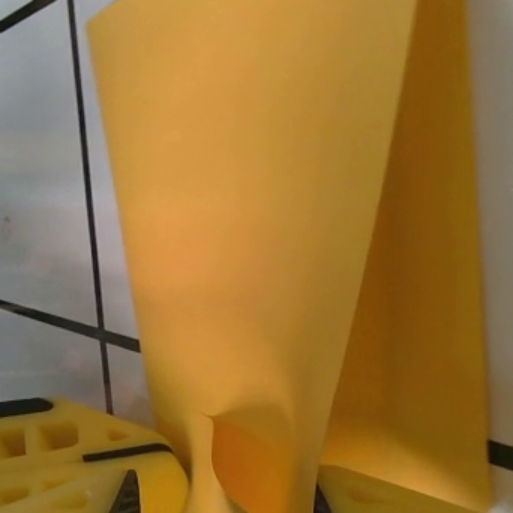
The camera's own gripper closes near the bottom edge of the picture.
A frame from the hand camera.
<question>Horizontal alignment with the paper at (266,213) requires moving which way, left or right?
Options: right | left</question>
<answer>right</answer>
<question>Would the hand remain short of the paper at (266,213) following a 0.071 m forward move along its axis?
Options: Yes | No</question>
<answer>No</answer>
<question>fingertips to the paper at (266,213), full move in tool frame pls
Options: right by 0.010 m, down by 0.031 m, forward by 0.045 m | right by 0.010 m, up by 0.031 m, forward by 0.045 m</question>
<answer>right by 0.010 m, up by 0.031 m, forward by 0.045 m</answer>
